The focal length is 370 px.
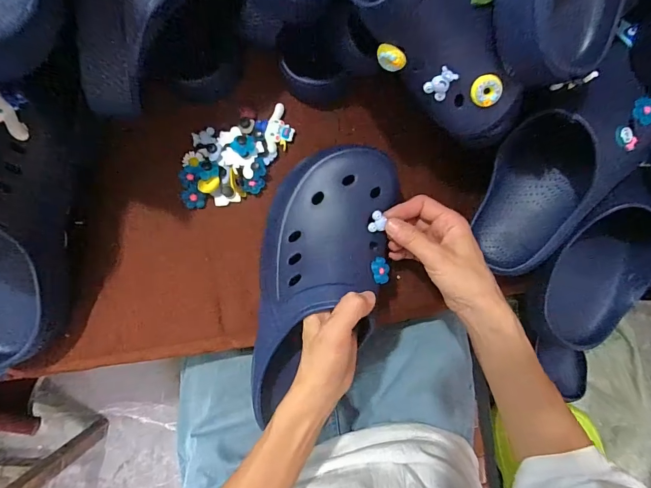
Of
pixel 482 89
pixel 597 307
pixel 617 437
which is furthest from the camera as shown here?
pixel 617 437

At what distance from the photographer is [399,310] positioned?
54.2 centimetres

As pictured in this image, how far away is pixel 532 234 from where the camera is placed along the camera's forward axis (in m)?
0.39

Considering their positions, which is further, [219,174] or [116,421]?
[116,421]

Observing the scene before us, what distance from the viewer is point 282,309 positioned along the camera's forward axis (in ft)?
1.12

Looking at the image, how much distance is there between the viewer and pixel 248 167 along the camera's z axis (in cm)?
40.9

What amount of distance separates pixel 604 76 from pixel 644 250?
0.658 ft

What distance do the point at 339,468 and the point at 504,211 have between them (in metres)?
0.33

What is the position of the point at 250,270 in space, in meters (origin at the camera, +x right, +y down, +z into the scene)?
(-0.083, 0.030, 0.429)

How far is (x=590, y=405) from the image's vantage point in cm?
87.1

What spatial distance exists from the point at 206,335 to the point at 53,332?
5.52 inches

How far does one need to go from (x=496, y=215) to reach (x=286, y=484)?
334mm

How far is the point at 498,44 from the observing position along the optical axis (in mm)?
271

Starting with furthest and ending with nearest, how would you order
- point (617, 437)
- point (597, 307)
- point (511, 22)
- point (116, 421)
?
1. point (116, 421)
2. point (617, 437)
3. point (597, 307)
4. point (511, 22)

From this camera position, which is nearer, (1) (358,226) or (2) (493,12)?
(2) (493,12)

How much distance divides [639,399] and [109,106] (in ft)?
3.85

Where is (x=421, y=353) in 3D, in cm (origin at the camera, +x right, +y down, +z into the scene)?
(13.4, 15.1, 50.4)

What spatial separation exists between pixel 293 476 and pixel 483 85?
0.36 m

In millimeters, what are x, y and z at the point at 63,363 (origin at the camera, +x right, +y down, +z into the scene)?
(-258, 119, 389)

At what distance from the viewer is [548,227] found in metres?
0.39

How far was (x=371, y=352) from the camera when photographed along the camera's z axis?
53.1 centimetres

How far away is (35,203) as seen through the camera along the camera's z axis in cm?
35.8

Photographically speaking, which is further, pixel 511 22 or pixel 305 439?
pixel 305 439
